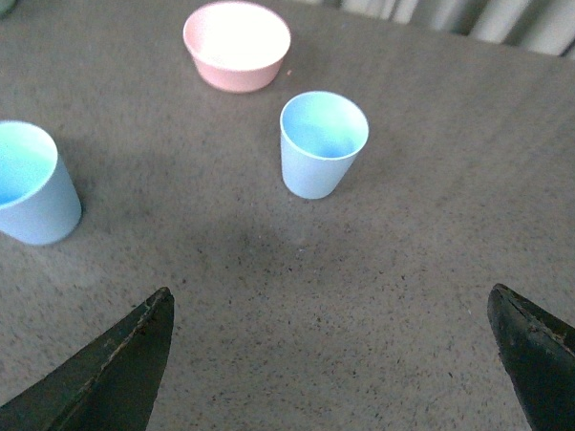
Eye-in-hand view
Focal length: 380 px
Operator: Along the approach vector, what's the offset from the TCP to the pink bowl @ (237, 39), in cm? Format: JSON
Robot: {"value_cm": 44.0}
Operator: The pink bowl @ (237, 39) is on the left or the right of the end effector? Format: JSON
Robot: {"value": "left"}
